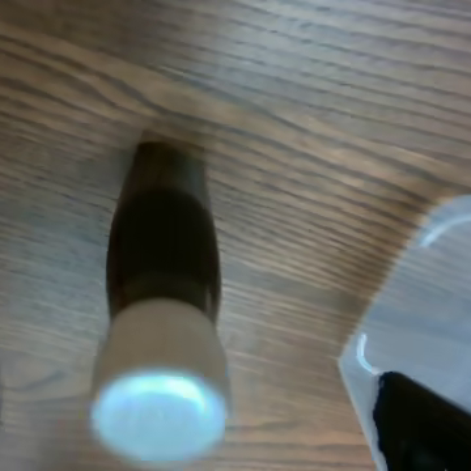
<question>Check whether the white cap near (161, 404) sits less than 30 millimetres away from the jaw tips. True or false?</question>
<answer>true</answer>
